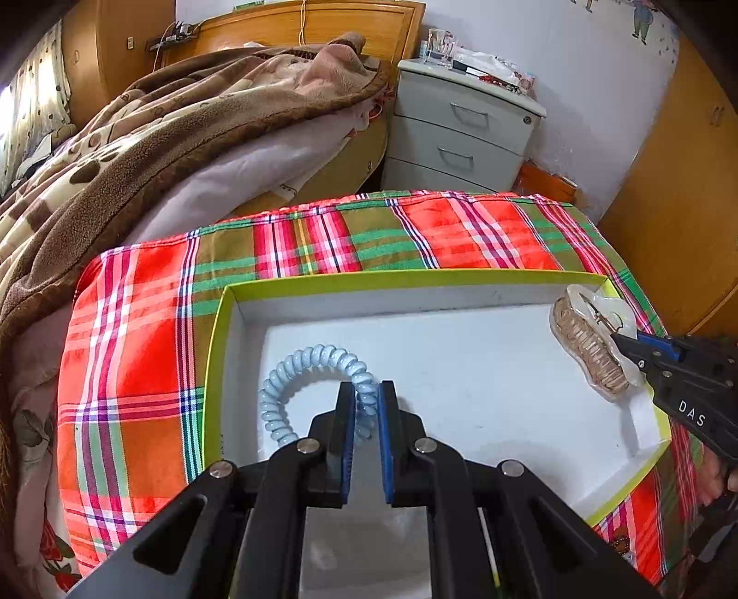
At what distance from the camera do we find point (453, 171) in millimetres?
705

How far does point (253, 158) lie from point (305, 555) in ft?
1.378

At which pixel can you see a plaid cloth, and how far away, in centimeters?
(139, 332), 13.1 centimeters

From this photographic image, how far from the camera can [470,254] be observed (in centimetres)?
19.3

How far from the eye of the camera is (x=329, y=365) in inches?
5.53

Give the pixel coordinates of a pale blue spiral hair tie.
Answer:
(305, 364)

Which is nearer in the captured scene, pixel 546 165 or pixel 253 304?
pixel 253 304

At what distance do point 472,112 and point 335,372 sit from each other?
750 millimetres

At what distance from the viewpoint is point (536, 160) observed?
0.806 meters

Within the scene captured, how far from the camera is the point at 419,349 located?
152 mm

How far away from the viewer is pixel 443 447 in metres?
0.074

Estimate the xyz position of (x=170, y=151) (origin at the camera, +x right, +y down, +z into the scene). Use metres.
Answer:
(-0.257, -0.218, 0.262)

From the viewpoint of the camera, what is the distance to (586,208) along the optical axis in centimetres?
93.4

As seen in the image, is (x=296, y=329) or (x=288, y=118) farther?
(x=288, y=118)

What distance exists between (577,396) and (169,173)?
1.486 ft

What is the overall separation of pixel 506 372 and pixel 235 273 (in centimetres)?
17.5

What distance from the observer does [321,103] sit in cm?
37.9

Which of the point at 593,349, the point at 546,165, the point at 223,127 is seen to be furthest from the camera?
the point at 546,165

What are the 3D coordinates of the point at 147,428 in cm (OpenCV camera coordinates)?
(-11.3, 5.8, 10.7)
